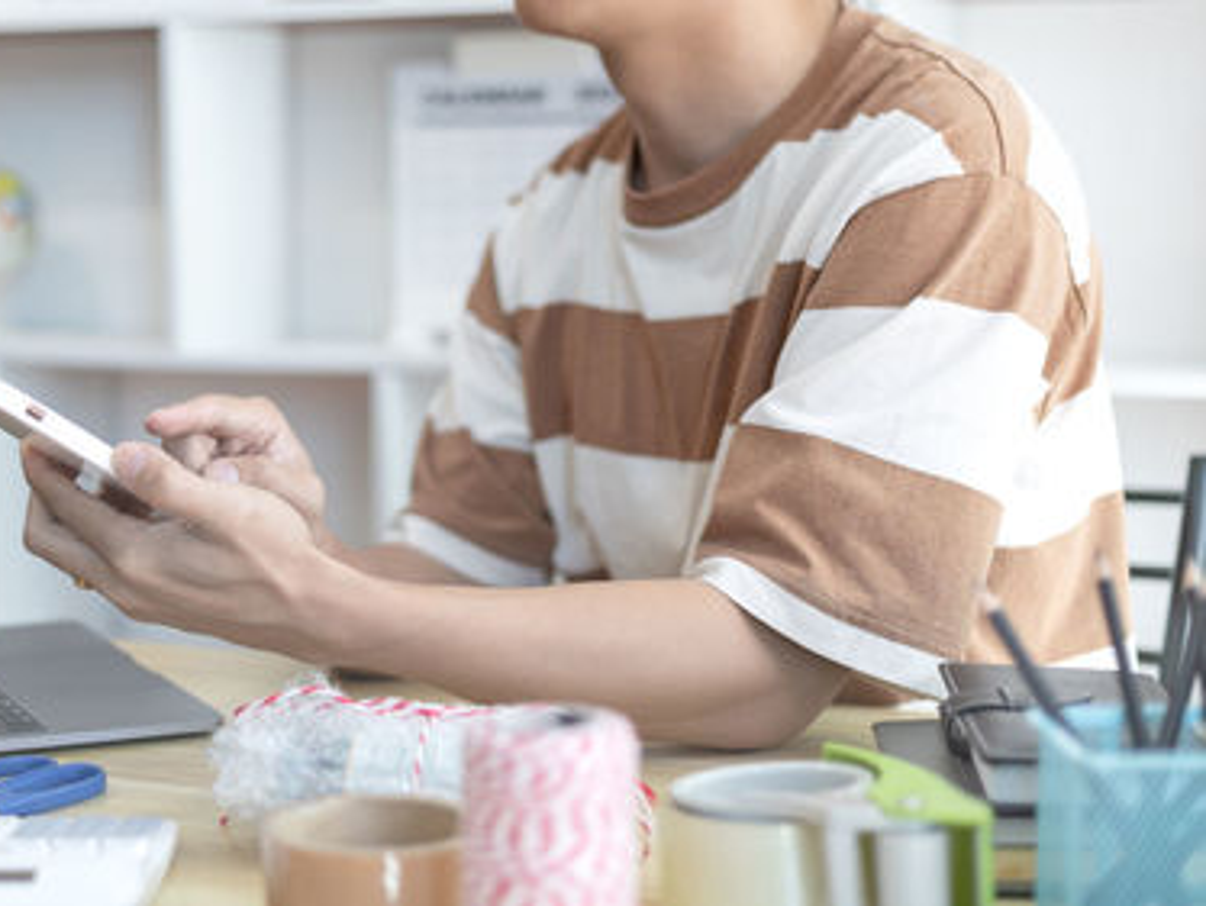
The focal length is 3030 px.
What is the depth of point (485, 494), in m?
1.842
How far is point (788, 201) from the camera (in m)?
1.628
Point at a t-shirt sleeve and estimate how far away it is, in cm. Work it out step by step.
Pixel: (907, 427)
Edges: (804, 646), (1017, 182)
Size in the image = sqrt((1017 - 804)^2 + (646 - 182)^2) = 511 px
Actual size ≈ 24.4 cm
Depth = focal length * actual size / size in the image = 3030 * 24.4 / 511 = 144.7 cm
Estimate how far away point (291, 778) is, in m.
1.262
